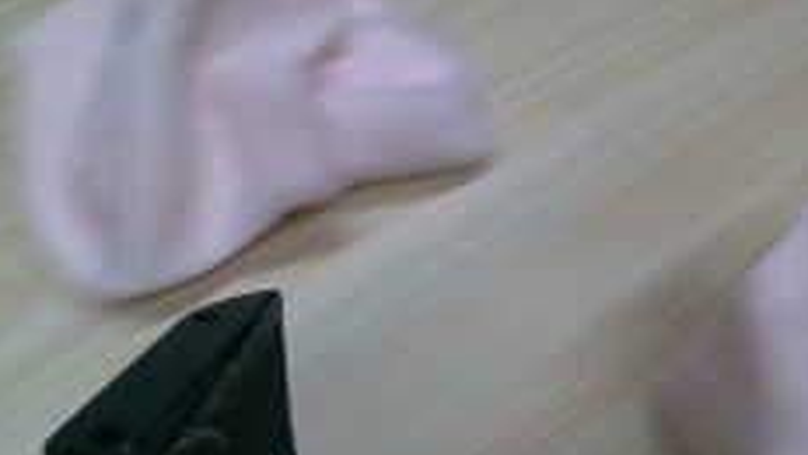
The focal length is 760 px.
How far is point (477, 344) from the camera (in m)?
0.166
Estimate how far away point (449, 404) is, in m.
0.159
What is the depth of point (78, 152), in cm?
17.5
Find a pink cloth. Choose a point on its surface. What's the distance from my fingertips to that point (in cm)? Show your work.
Where the fingertips would meet: pixel (576, 341), depth ≈ 11.2 cm
Pink cloth: pixel (236, 89), depth ≈ 18.6 cm
Forward = object depth - fingertip depth = 18.6 - 11.2 = 7.4 cm
Right of the fingertips ≈ -7.7 cm
Down from the fingertips ≈ -5.8 cm
Distance = √(forward² + right² + down²) = √(7.4² + (-7.7)² + (-5.8)²) = 12.2 cm
